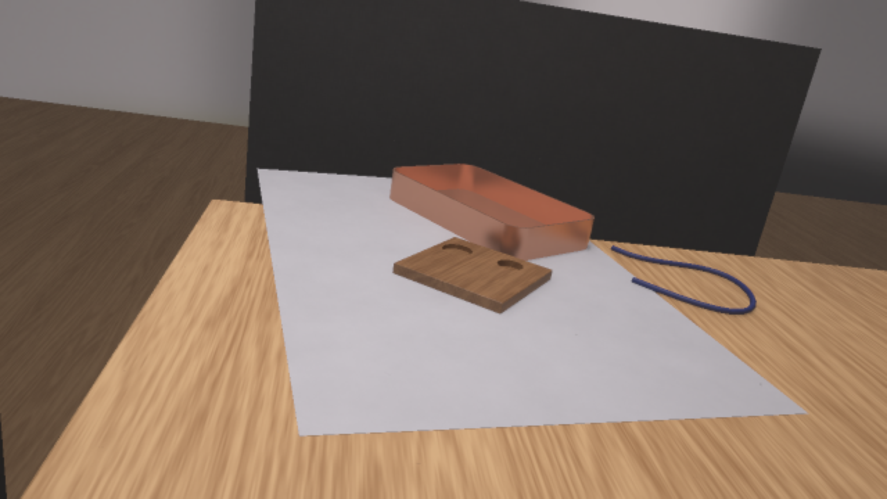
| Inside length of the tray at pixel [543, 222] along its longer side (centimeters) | 22.5 |
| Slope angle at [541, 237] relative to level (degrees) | 90 |
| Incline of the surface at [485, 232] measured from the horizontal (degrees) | 90 |
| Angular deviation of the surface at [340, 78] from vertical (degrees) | 0 |
